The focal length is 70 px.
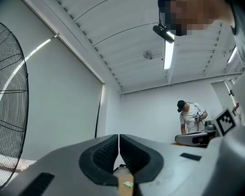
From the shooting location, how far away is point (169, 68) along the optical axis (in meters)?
1.88

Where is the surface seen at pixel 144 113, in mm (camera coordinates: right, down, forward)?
(779, 534, 2310)

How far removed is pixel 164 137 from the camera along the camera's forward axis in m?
1.77

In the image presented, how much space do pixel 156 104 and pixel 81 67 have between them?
2.55m

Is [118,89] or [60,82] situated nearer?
[60,82]

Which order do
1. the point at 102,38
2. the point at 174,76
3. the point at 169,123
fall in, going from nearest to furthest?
the point at 102,38
the point at 169,123
the point at 174,76

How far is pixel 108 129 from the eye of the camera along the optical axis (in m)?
1.52

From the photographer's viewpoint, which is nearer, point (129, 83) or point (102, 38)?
point (102, 38)

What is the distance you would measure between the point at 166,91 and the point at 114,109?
6.758ft

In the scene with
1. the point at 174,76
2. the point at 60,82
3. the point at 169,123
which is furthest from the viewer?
the point at 174,76

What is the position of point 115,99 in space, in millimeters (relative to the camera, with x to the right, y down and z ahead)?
(-231, 46, 2315)

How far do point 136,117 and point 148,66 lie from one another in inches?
68.00

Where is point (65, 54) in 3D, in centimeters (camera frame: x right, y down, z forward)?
(-108.7, -85.6, 94.3)

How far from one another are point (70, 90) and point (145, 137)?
7.689ft

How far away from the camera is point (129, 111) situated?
8.229ft

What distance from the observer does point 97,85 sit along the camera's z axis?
187.4cm

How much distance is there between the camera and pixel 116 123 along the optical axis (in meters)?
2.01

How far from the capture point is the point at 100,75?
6.167ft

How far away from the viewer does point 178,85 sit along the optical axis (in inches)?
91.95

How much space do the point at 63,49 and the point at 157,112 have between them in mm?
3020

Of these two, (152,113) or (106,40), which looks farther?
(152,113)

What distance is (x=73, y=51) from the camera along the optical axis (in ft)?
3.59

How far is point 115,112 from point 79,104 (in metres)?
1.16
